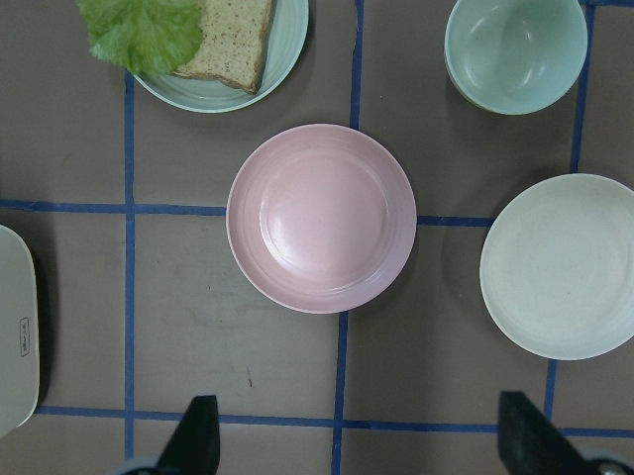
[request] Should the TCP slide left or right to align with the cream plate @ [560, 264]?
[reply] right
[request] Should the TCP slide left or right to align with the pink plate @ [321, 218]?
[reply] left
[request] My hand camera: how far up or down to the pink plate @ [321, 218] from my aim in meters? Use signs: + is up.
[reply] 0.044
